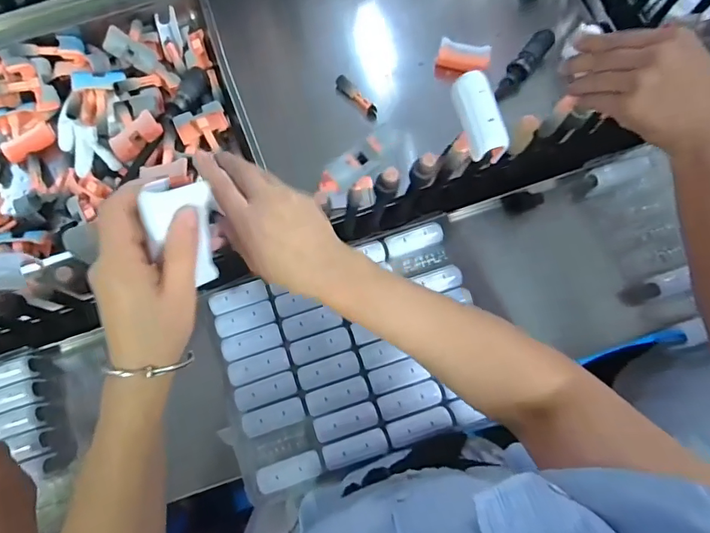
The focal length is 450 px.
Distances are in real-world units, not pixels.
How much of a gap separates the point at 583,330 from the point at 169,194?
561 millimetres

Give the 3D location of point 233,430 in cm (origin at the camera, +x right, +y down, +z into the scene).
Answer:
(-15.1, 20.1, 53.5)

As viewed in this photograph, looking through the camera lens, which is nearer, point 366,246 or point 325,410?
point 325,410

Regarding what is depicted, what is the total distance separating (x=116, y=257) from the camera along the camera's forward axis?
252 mm

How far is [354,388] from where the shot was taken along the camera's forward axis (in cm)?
54.2

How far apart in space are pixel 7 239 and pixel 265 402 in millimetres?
437

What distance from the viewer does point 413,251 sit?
23.90 inches

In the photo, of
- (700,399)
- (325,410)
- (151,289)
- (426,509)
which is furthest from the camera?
(700,399)

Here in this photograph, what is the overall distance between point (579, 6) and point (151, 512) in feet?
3.096

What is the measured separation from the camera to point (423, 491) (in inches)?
12.62

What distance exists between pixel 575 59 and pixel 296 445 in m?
0.490

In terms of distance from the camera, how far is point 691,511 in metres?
0.225

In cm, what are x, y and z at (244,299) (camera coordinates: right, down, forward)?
(-14.5, 4.2, 56.7)

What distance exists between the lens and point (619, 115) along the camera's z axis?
0.402 m

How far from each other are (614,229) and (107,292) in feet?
2.059

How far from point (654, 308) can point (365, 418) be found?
0.389 m

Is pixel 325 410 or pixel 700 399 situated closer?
pixel 325 410

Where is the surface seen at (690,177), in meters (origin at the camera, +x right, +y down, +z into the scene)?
(0.249, -0.066, 0.374)

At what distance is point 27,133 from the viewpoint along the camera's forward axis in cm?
64.1

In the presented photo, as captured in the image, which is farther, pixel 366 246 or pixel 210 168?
pixel 366 246

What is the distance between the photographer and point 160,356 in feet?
0.882

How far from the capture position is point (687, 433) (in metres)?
0.588

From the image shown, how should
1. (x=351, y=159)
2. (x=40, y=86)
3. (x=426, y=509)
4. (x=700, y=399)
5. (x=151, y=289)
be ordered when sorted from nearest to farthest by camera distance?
(x=151, y=289) < (x=426, y=509) < (x=351, y=159) < (x=700, y=399) < (x=40, y=86)
